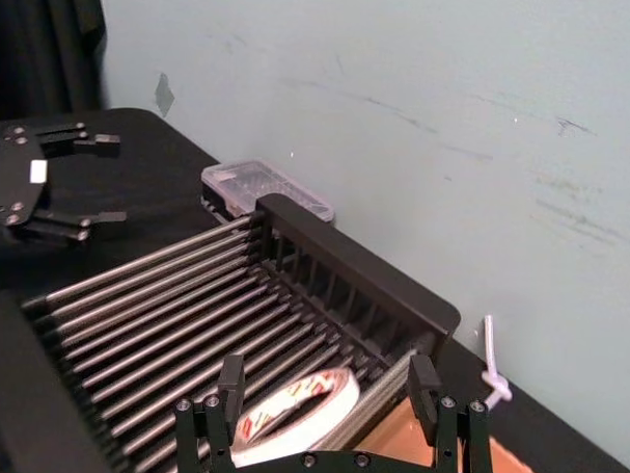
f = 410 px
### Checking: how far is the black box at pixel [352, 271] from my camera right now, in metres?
0.332 metres.

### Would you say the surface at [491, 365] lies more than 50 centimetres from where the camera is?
No.

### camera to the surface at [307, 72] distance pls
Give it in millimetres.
455 millimetres.

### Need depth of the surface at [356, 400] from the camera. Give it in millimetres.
242 millimetres.

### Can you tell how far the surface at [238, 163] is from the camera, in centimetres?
53.3 centimetres.

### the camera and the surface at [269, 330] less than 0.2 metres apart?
No.

